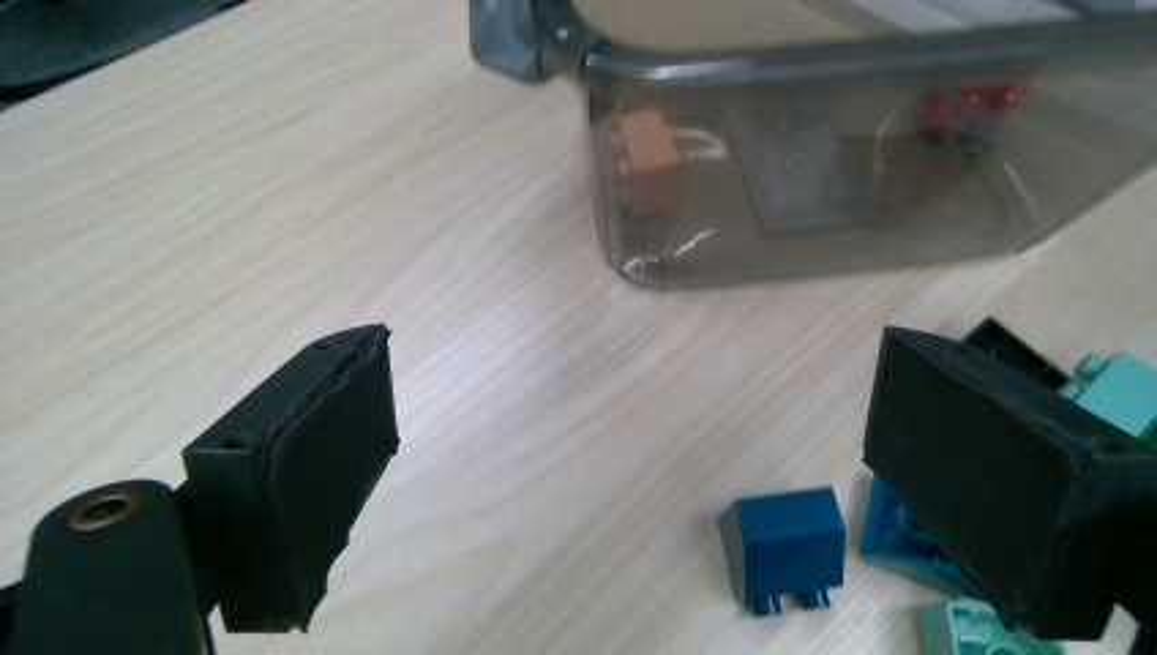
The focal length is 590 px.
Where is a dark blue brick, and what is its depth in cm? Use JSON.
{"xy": [784, 544], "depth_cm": 17.9}
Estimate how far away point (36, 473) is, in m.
0.230
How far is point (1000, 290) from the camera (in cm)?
25.1
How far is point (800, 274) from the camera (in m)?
0.255
